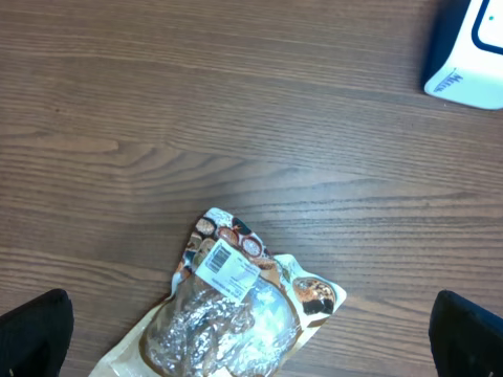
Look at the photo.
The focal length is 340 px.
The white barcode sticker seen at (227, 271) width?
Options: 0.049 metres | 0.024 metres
0.049 metres
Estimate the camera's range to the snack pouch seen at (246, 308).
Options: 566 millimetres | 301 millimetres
301 millimetres
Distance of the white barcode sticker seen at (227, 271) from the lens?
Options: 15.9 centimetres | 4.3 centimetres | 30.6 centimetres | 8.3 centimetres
30.6 centimetres
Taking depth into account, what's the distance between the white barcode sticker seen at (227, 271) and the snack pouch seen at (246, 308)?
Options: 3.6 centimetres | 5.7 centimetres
3.6 centimetres
